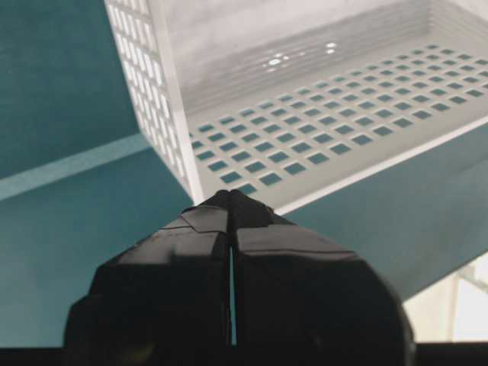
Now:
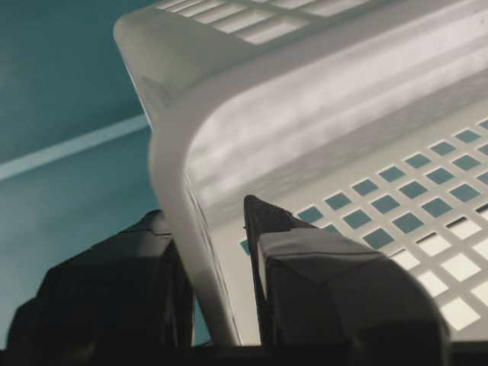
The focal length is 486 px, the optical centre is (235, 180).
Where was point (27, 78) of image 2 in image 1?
[63, 49]
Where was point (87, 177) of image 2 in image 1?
[129, 193]
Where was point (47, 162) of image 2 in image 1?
[78, 170]
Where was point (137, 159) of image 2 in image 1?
hidden
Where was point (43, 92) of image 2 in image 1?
[84, 71]
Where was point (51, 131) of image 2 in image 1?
[88, 128]
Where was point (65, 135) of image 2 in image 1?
[106, 134]
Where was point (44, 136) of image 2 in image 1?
[78, 135]
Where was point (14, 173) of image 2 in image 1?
[30, 186]
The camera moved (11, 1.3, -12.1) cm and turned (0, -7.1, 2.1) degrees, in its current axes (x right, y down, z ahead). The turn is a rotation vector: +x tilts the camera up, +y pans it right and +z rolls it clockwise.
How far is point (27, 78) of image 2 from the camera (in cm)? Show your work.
In image 1: (63, 49)
Lens distortion: small
Corrected for the turn = (63, 49) rotated by (0, 7.1, -2.1) degrees = (124, 59)
Parallax in x = 124 - 27 = 97 px
Pixels from centre = 124 - 235 = -111 px
Depth = (focal length × move right - pixels from centre × move ahead) / parallax = (486 × 11 - (-111) × (-12.1)) / 97 = (5346 - 1343.1) / 97 = 4002.9 / 97 = 41.3 cm
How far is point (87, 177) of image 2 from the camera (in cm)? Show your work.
In image 1: (129, 193)
Lens distortion: small
Corrected for the turn = (129, 193) rotated by (0, 7.1, -2.1) degrees = (191, 195)
Parallax in x = 191 - 87 = 104 px
Pixels from centre = 191 - 235 = -44 px
Depth = (focal length × move right - pixels from centre × move ahead) / parallax = (486 × 11 - (-44) × (-12.1)) / 104 = (5346 - 532.4) / 104 = 4813.6 / 104 = 46.3 cm
